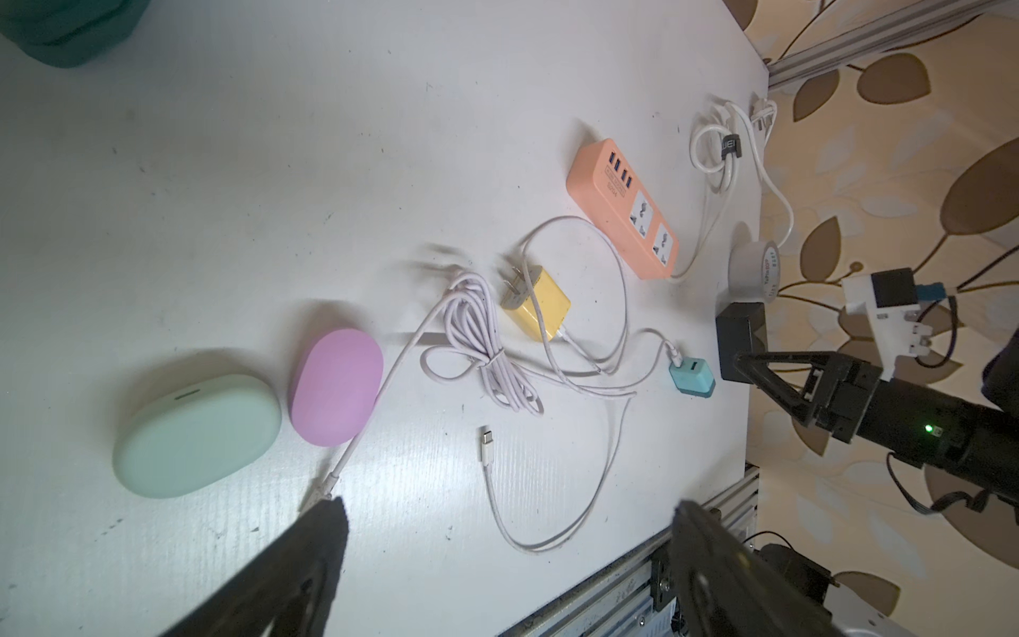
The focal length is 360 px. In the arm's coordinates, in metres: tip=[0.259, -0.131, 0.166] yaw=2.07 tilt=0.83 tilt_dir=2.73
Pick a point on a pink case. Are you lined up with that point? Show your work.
Pink case: pixel (341, 372)
Spot straight below the gripper: (353, 418)
Offset right in the picture ≈ -0.006 m
Offset up in the picture ≈ 0.024 m
Picture right, in the arm's axes = (cos(yaw), sin(yaw)) = (cos(2.07), sin(2.07)) = (-0.479, 0.878)
Picture up, in the arm's axes = (-sin(yaw), cos(yaw)) = (-0.878, -0.479)
Move = offset right × picture right + offset up × picture up = -0.006 × (-0.479, 0.878) + 0.024 × (-0.878, -0.479) = (-0.018, -0.017) m
Target = tip + move = (0.259, -0.131) + (-0.018, -0.017) = (0.241, -0.148) m
Length of the move = √((-0.018)² + (-0.017)²) = 0.025 m
Lined up (within 0.02 m)? 0.025 ≥ 0.02, so no
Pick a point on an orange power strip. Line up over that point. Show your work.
Orange power strip: pixel (606, 189)
Spot straight below the gripper: (353, 418)
Offset right in the picture ≈ 0.210 m
Offset up in the picture ≈ 0.157 m
Picture right, in the arm's axes = (cos(yaw), sin(yaw)) = (cos(2.07), sin(2.07)) = (-0.479, 0.878)
Picture up, in the arm's axes = (-sin(yaw), cos(yaw)) = (-0.878, -0.479)
Move = offset right × picture right + offset up × picture up = 0.210 × (-0.479, 0.878) + 0.157 × (-0.878, -0.479) = (-0.238, 0.109) m
Target = tip + move = (0.259, -0.131) + (-0.238, 0.109) = (0.021, -0.022) m
Length of the move = √((-0.238)² + 0.109²) = 0.262 m
Lined up before moving (within 0.02 m)? 0.262 ≥ 0.02, so no
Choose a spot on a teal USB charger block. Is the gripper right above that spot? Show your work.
Teal USB charger block: pixel (691, 377)
Spot straight below the gripper: (353, 418)
Offset right in the picture ≈ 0.402 m
Offset up in the picture ≈ -0.020 m, after correcting for the viewing angle (in raw pixels, the point is above the landing spot)
Picture right, in the arm's axes = (cos(yaw), sin(yaw)) = (cos(2.07), sin(2.07)) = (-0.479, 0.878)
Picture up, in the arm's axes = (-sin(yaw), cos(yaw)) = (-0.878, -0.479)
Move = offset right × picture right + offset up × picture up = 0.402 × (-0.479, 0.878) + (-0.020) × (-0.878, -0.479) = (-0.175, 0.363) m
Target = tip + move = (0.259, -0.131) + (-0.175, 0.363) = (0.084, 0.232) m
Length of the move = √((-0.175)² + 0.363²) = 0.403 m
Lined up (within 0.02 m)? 0.403 ≥ 0.02, so no
